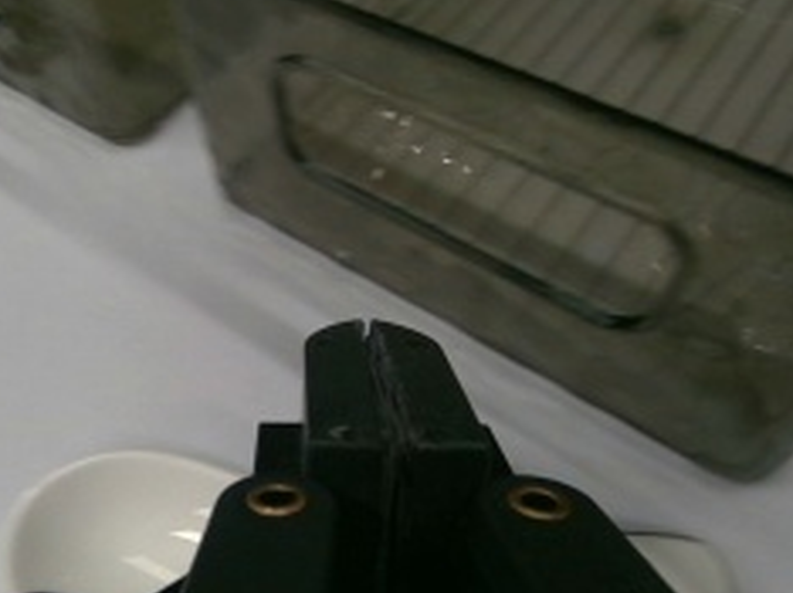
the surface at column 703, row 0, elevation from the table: 0 mm
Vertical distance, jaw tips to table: 52 mm
